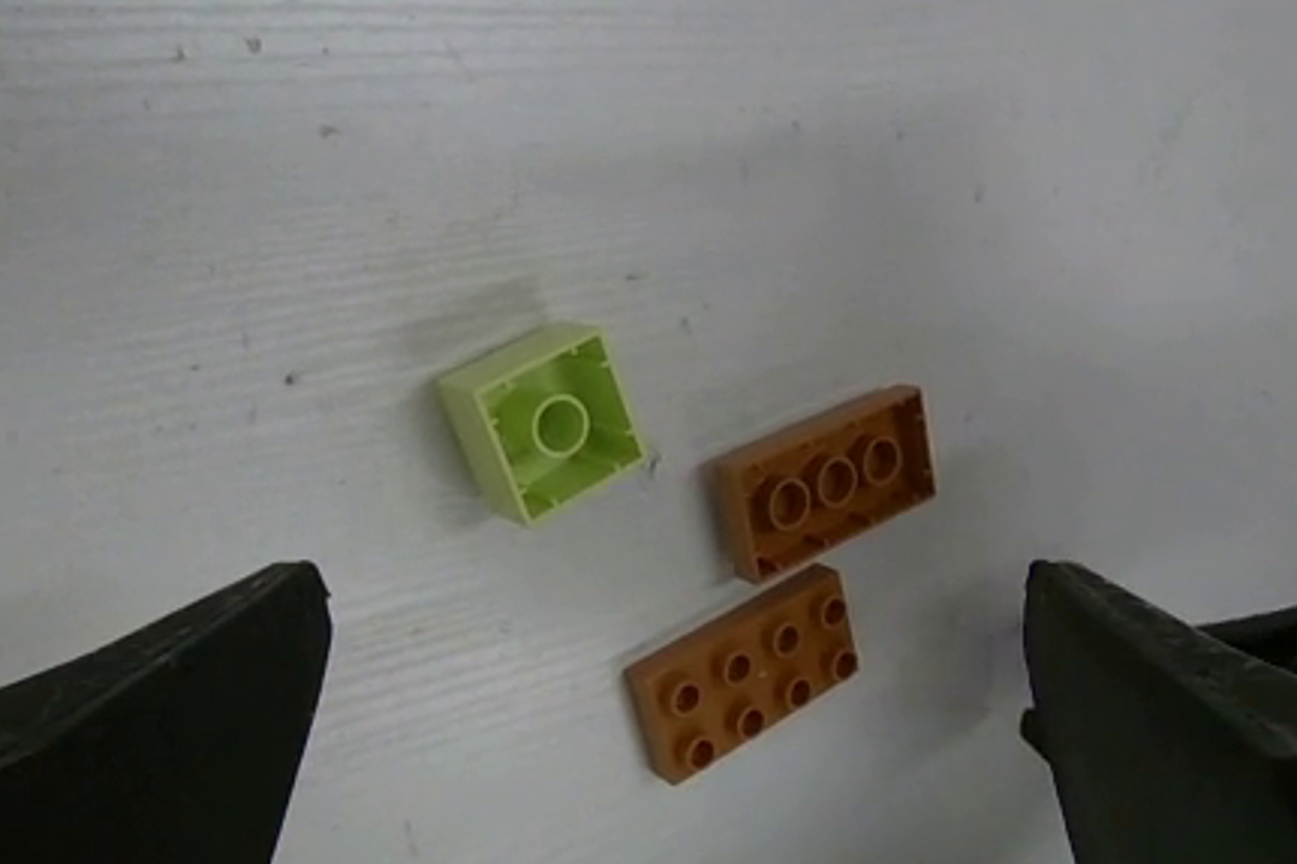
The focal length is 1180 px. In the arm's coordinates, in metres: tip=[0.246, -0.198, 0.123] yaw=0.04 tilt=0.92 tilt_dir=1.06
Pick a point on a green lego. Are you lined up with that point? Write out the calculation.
Green lego: pixel (540, 419)
Going straight down, the gripper lands at: (367, 476)
Error right in the picture: about 0.032 m
Error up in the picture: about 0.011 m
Picture right, in the arm's axes = (cos(yaw), sin(yaw)) = (cos(0.04), sin(0.04)) = (0.999, 0.040)
Picture up, in the arm's axes = (-sin(yaw), cos(yaw)) = (-0.040, 0.999)
Move = error right * picture right + error up * picture up = 0.032 * (0.999, 0.040) + 0.011 * (-0.040, 0.999) = (0.032, 0.012) m
Target = tip + move = (0.246, -0.198) + (0.032, 0.012) = (0.278, -0.186) m
Distance to move = sqrt(0.032^2 + 0.012^2) = 0.034 m
Lined up (within 0.02 m)? 0.034 >= 0.02, so no
